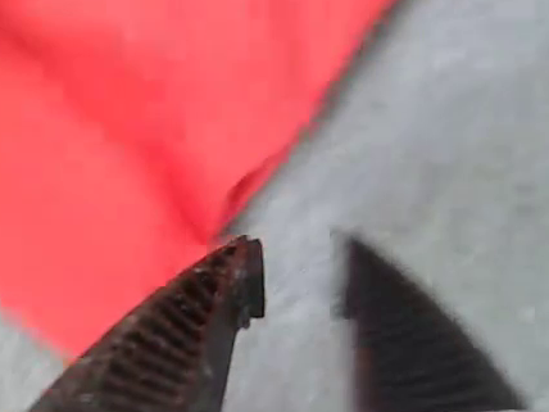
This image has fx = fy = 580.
How far off is the surface at (516, 172) from whoever took this picture?
Answer:
0.210 metres
Which has the larger distance to the camera, the surface at (282, 14) or the surface at (538, 379)?
Answer:
the surface at (538, 379)
Distance of the surface at (75, 274) from the lens?
Answer:
0.189 metres
From this vantage point, how far off is the surface at (377, 406)?
Answer:
0.085 metres
How far is the surface at (538, 379) away from the surface at (108, 291)?
Answer:
0.169 metres
What distance is the surface at (177, 17) from the camera at?
Answer:
0.173 metres
